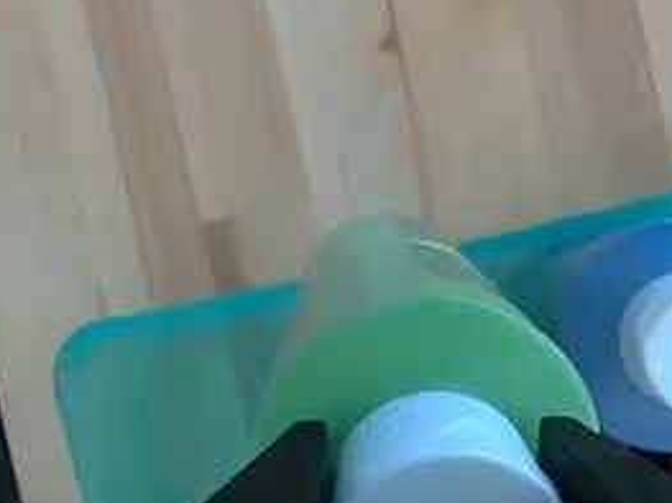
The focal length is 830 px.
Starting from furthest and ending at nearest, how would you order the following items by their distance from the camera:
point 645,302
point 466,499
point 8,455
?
1. point 8,455
2. point 645,302
3. point 466,499

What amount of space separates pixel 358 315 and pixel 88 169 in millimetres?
248

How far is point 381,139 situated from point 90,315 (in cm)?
13.2

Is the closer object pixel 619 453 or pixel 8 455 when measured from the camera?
pixel 619 453

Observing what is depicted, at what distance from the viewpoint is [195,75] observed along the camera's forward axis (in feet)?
1.080

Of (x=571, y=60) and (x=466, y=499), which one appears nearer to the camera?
(x=466, y=499)

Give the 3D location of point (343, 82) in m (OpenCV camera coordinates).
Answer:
(0.003, -0.063, 0.321)

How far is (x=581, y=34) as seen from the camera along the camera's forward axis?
1.019 ft

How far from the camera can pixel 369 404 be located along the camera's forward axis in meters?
0.109

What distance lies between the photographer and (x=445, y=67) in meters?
0.317

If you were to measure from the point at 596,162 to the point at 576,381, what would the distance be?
0.215m

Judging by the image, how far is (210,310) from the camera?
28.4cm

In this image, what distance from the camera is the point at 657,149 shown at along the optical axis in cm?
30.5

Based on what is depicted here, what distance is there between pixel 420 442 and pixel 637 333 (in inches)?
2.93

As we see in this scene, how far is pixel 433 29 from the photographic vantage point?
318mm

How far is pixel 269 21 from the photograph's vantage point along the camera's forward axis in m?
0.326

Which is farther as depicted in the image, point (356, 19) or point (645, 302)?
point (356, 19)

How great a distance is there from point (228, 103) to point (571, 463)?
0.851 ft

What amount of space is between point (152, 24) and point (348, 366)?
25.6cm

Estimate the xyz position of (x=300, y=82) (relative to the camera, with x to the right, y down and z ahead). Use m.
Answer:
(-0.013, -0.063, 0.324)

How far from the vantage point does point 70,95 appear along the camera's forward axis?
335mm

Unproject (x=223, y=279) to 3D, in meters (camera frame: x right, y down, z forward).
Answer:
(-0.043, 0.011, 0.323)

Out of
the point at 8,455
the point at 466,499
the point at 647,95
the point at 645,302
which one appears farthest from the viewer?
the point at 8,455
